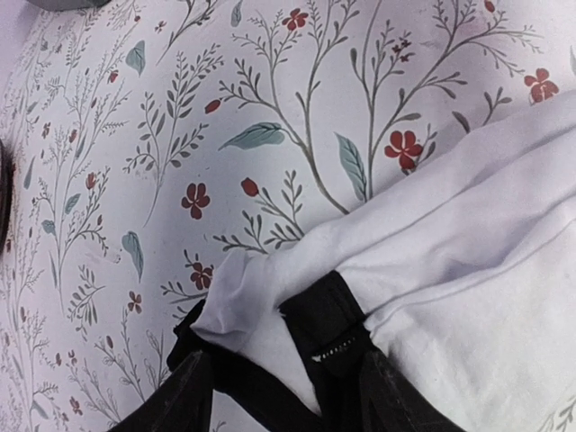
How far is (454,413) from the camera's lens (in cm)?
7.0

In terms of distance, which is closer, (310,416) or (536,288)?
(536,288)

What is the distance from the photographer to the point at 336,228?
0.099m

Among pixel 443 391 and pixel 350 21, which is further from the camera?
pixel 350 21

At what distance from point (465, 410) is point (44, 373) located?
11.73 inches

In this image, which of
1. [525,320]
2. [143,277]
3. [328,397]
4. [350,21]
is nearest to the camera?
[525,320]

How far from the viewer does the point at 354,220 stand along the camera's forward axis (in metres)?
0.098

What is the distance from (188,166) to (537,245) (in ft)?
0.486

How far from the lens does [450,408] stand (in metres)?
0.071

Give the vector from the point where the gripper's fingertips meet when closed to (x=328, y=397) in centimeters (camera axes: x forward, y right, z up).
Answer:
(0.4, 1.5, -1.6)

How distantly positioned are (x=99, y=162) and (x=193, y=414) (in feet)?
0.542

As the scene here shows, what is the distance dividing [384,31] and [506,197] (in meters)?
0.091

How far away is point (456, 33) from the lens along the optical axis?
4.26 inches

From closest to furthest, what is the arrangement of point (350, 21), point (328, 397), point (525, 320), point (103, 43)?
point (525, 320)
point (328, 397)
point (350, 21)
point (103, 43)

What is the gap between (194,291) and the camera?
5.37 inches

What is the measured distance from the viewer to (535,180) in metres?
0.076

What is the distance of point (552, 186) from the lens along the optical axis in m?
0.073

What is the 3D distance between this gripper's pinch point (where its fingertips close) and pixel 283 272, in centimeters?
3.3

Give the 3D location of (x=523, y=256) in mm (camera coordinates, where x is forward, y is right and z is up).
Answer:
(71, 69, -13)

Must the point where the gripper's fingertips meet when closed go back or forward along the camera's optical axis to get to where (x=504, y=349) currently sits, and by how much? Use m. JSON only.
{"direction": "back", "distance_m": 0.027}

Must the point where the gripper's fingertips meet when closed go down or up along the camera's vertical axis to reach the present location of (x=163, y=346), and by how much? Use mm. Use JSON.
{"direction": "down", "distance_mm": 18}

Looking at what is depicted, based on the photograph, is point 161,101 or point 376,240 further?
point 161,101

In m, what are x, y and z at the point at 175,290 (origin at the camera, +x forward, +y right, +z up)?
(0.140, -0.054, -0.038)

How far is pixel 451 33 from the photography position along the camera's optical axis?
0.358ft

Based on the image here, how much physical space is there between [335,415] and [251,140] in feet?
0.393

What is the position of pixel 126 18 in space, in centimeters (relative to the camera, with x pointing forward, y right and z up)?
(19.2, -12.9, 15.7)

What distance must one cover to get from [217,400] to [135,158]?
13.7cm
